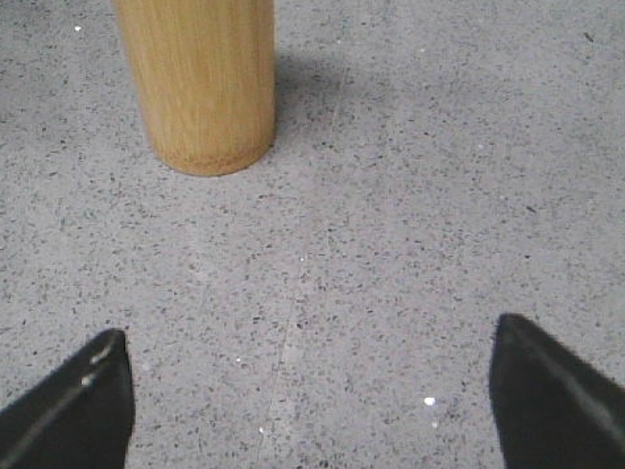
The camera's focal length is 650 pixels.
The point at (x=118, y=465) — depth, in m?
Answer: Looks like 0.105 m.
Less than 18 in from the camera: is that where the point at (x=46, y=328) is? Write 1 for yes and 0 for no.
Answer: 1
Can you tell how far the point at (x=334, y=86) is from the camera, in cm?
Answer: Maybe 42.9 cm.
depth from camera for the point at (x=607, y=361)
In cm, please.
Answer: Depth: 32.6 cm.
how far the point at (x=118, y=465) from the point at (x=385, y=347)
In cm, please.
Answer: The distance is about 23.0 cm.
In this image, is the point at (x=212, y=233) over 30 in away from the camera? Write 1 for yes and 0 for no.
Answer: 0
